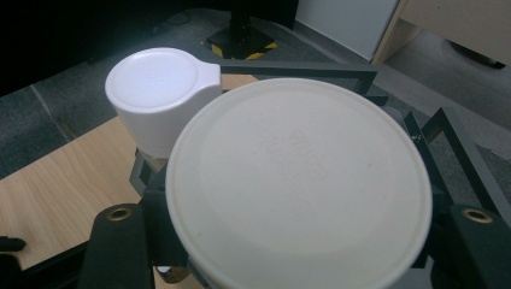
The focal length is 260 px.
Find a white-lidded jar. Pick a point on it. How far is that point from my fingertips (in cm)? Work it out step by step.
Where the fingertips would meet: pixel (275, 160), depth ~ 11.2 cm
White-lidded jar: pixel (298, 181), depth ~ 7.1 cm
Ahead = object depth - fingertip depth = 7.1 - 11.2 = -4.1 cm
Right of the fingertips ~ 0.3 cm
Down from the fingertips ~ 0.3 cm
Distance = sqrt(ahead**2 + right**2 + down**2) = sqrt((-4.1)**2 + 0.3**2 + 0.3**2) = 4.1 cm
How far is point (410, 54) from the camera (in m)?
1.71
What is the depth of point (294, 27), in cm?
182.0
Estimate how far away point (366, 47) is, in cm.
159.7
